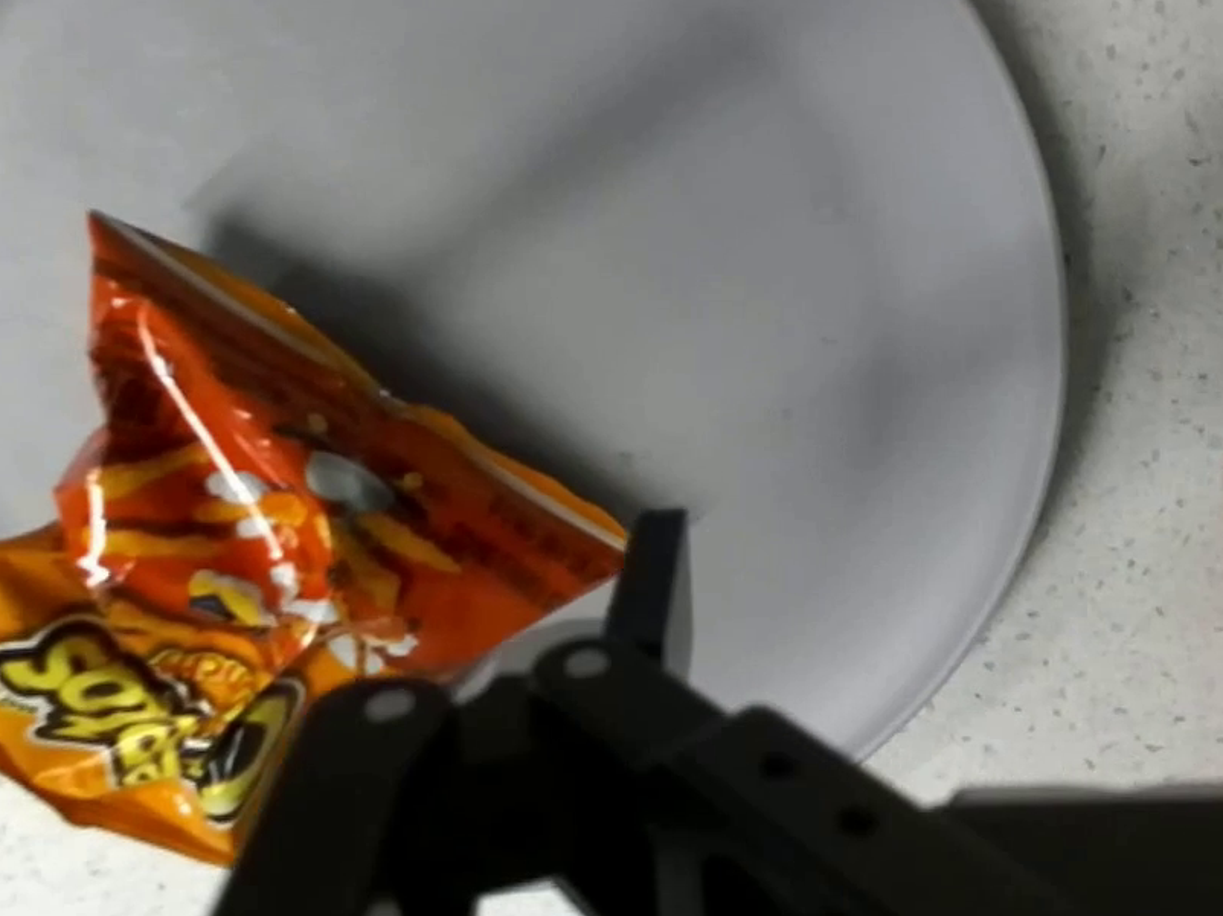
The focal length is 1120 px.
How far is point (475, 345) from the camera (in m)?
0.234
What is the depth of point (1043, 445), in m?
0.243
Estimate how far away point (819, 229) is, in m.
0.227
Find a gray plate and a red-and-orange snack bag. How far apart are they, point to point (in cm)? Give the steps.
Gray plate: pixel (610, 127), depth ≈ 21.6 cm
Red-and-orange snack bag: pixel (299, 543), depth ≈ 20.3 cm
Offset across the image ≈ 9.6 cm
Depth offset = 21.6 - 20.3 = 1.3 cm
Distance = sqrt(offset across the image^2 + depth offset^2) = sqrt(9.6^2 + 1.3^2) = 9.7 cm
